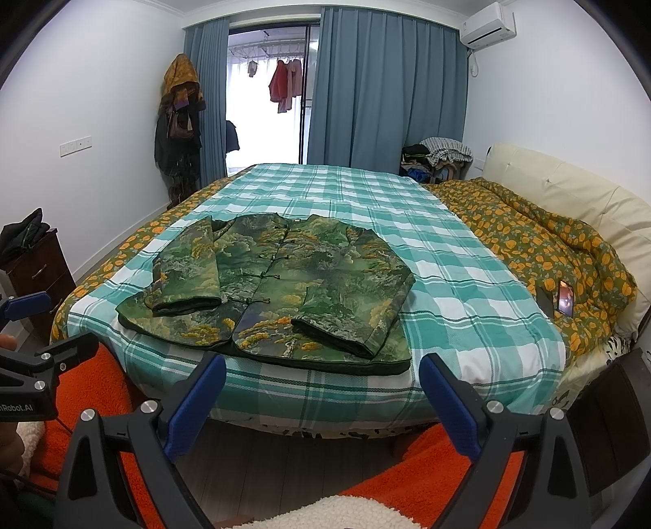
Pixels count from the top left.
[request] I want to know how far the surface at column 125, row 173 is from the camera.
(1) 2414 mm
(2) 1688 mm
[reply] (2) 1688 mm
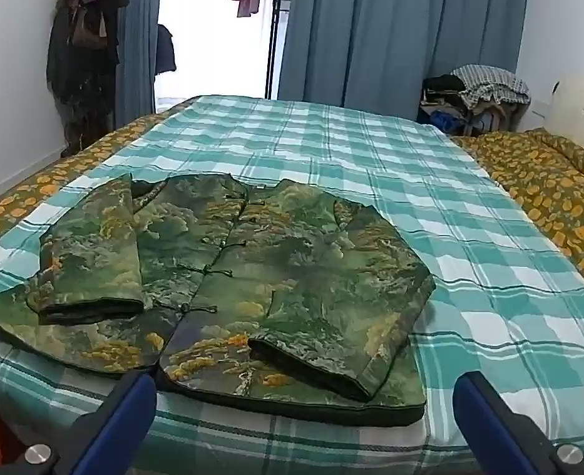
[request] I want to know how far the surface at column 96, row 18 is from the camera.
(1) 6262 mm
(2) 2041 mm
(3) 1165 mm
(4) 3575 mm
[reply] (2) 2041 mm
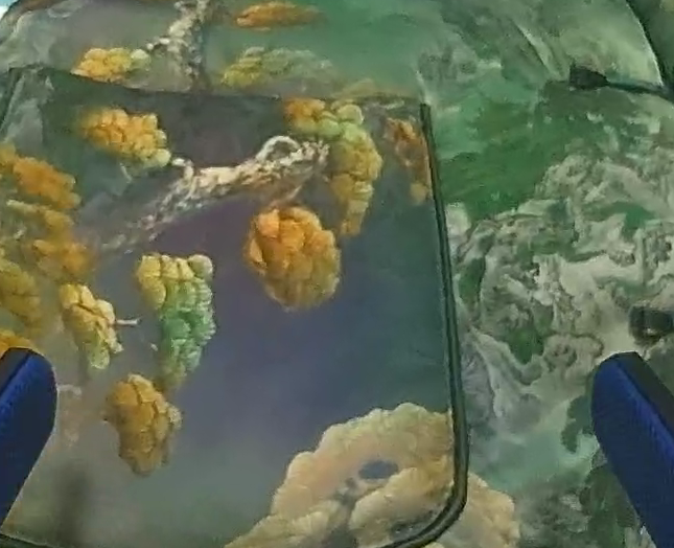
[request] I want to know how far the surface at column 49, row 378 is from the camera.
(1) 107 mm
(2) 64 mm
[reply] (1) 107 mm
